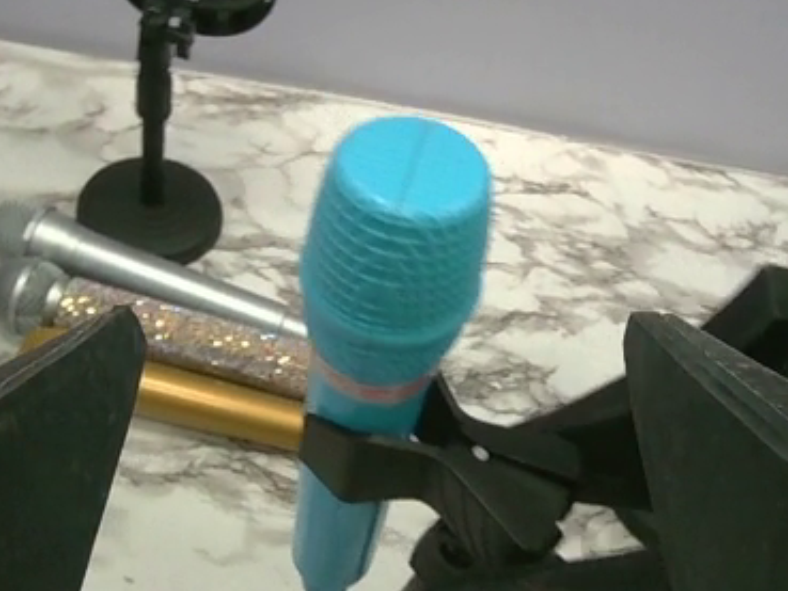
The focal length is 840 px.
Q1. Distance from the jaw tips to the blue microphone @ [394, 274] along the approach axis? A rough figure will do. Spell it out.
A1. Three centimetres.

